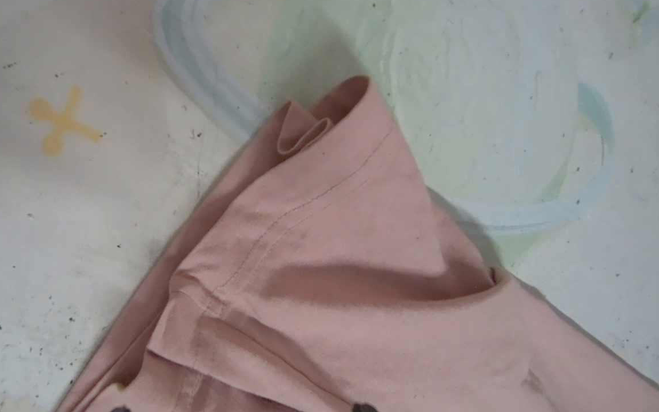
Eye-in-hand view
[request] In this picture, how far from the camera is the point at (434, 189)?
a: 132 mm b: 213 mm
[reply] b
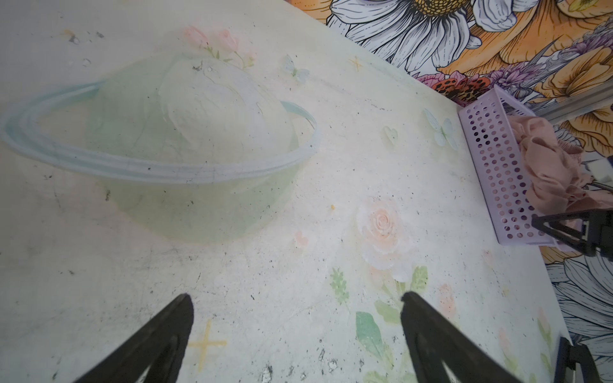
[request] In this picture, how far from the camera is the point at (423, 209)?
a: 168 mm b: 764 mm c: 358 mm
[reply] c
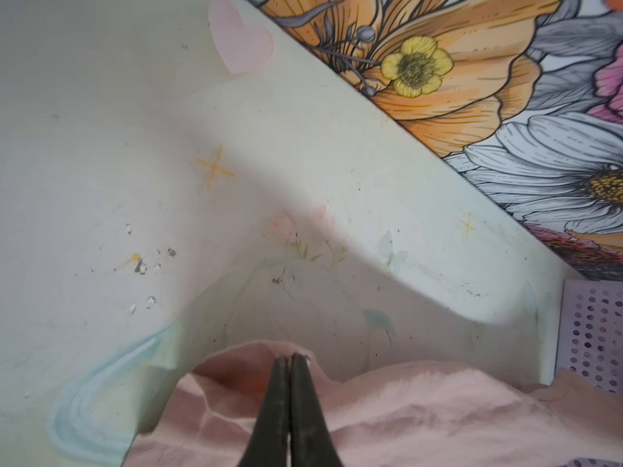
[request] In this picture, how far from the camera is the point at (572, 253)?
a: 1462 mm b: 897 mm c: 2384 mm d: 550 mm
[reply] d
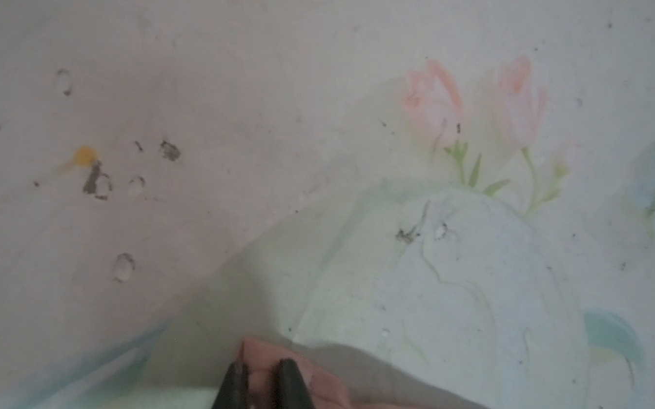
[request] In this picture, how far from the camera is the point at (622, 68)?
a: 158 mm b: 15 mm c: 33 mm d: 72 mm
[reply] a
